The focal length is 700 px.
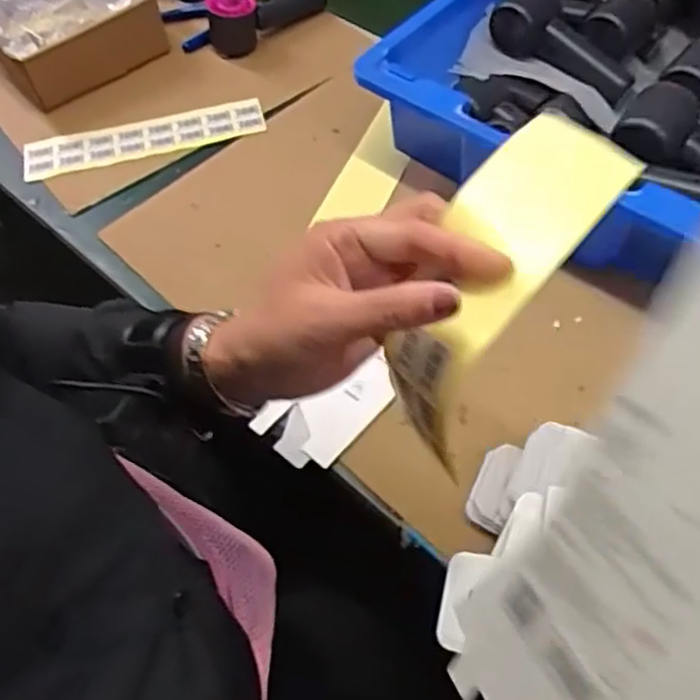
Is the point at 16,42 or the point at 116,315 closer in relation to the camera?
the point at 116,315

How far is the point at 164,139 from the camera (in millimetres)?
774

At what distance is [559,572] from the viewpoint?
24.9 centimetres

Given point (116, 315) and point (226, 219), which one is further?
point (226, 219)

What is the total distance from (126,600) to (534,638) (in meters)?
0.16

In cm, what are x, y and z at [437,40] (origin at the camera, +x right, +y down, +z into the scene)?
(9.3, -32.8, 74.1)

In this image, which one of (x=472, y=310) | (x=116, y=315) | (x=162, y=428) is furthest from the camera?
(x=116, y=315)

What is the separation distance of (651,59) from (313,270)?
583 millimetres

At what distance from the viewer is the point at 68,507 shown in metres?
0.28

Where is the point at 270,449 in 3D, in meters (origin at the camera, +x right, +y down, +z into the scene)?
(-0.063, 0.080, 0.560)

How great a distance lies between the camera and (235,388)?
14.87 inches

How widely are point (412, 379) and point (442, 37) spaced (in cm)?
52.2

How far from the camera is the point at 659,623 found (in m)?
0.21

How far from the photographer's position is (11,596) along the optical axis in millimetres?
239

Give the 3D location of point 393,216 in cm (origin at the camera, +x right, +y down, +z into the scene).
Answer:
(2.2, -6.7, 34.9)

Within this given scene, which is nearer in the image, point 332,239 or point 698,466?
point 698,466

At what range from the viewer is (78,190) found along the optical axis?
0.74 meters

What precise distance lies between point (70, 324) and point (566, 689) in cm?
34.5

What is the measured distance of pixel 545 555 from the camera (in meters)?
0.26

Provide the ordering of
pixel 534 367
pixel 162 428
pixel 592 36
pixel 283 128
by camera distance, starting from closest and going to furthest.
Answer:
pixel 162 428
pixel 534 367
pixel 592 36
pixel 283 128

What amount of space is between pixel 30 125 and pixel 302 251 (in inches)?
23.64

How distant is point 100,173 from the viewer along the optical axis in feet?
2.46

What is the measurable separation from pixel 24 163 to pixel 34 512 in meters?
0.61
